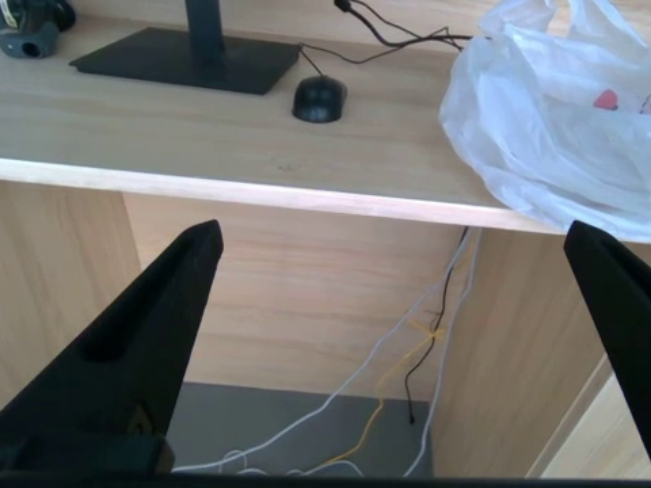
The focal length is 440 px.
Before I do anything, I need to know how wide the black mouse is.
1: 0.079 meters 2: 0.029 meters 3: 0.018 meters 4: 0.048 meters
4
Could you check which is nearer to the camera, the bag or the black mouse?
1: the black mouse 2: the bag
2
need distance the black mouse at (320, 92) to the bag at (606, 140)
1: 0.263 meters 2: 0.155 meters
1
